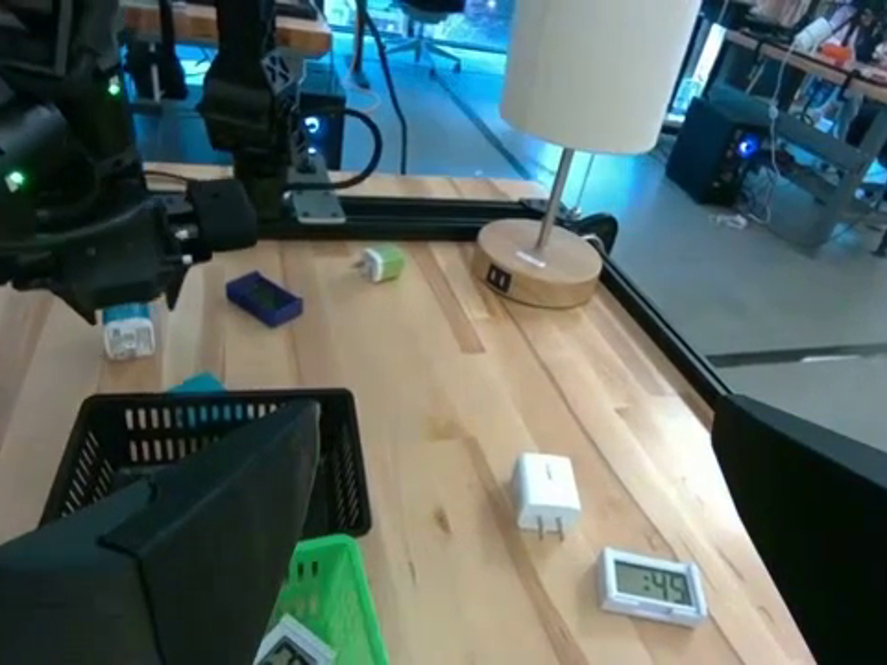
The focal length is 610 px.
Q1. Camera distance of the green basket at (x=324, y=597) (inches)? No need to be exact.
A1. around 12 in

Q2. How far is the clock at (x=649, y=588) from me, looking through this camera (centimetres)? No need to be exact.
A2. around 36 cm

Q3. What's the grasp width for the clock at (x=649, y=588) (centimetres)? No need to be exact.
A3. around 3 cm

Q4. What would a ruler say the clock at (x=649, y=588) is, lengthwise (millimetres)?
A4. around 65 mm

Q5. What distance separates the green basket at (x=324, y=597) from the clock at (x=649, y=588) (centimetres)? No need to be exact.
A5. around 19 cm

